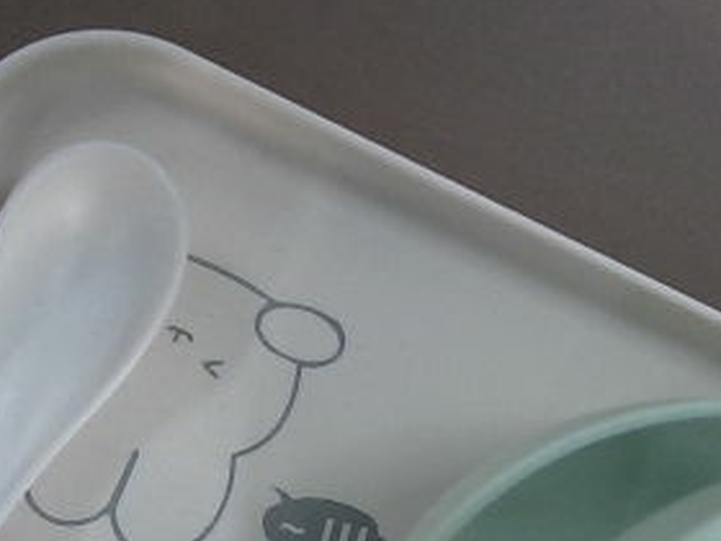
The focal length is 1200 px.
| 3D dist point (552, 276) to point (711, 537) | 3.4 inches |
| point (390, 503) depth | 10.1 inches |
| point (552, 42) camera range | 10.0 inches |
